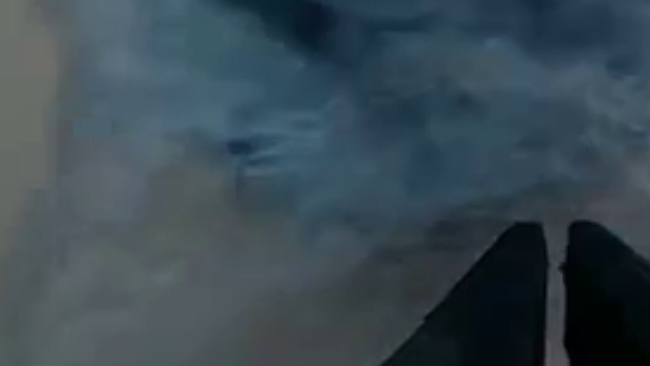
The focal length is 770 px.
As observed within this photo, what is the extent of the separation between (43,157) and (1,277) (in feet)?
0.12

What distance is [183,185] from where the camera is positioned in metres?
0.22

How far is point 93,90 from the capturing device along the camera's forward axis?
0.24m

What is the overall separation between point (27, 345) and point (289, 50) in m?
0.10

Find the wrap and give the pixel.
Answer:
(424, 102)

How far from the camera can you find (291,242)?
8.19 inches

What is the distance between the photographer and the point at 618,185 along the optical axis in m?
0.20

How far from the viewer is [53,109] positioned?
0.797 ft

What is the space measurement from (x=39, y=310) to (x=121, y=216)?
31 millimetres

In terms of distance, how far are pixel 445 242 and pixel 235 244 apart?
5.6cm

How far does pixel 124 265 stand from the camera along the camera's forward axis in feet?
0.71

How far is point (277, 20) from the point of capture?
0.18m

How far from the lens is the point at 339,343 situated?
200mm

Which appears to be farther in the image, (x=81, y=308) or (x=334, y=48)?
(x=81, y=308)

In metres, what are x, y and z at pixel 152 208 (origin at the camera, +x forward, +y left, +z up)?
(0.220, 0.045, -0.006)

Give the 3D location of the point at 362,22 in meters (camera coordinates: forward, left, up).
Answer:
(0.172, -0.009, 0.036)
